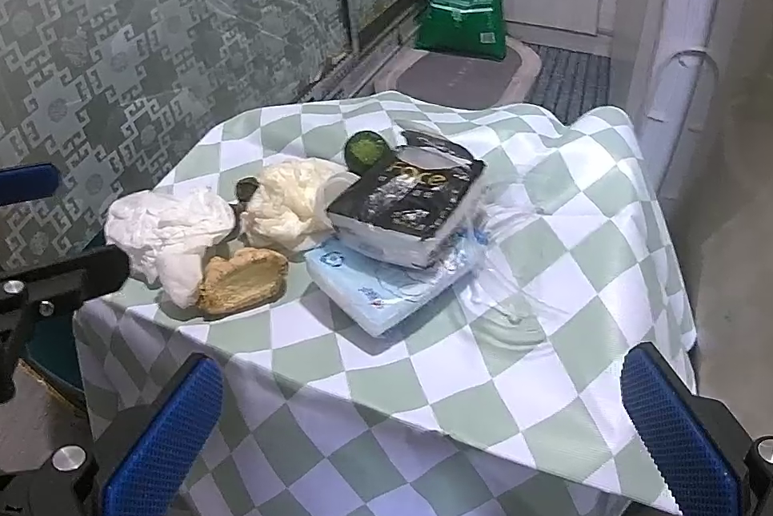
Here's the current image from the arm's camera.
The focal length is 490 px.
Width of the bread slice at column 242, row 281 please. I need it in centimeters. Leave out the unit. 2.7
